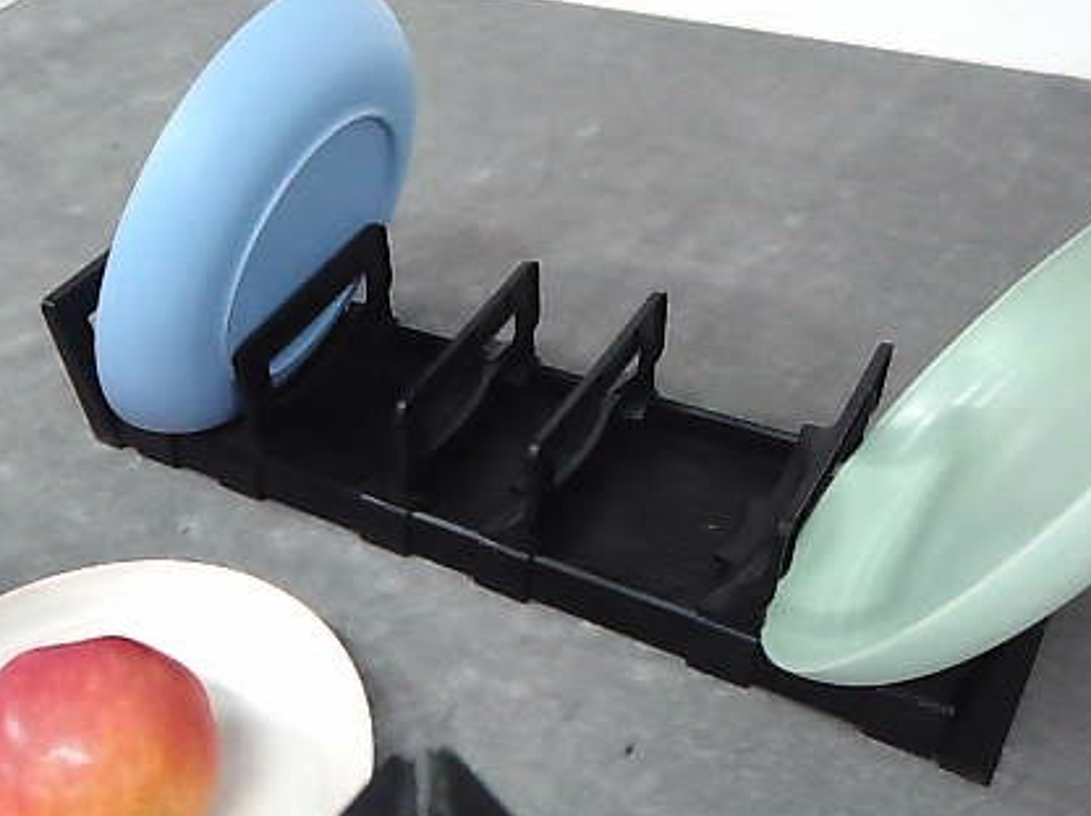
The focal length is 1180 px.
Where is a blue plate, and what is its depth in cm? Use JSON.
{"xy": [281, 153], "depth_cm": 42.0}
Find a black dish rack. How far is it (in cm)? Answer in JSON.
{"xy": [595, 498], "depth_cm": 48.6}
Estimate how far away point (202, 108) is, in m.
0.398
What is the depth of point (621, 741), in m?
0.411
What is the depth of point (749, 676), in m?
0.414
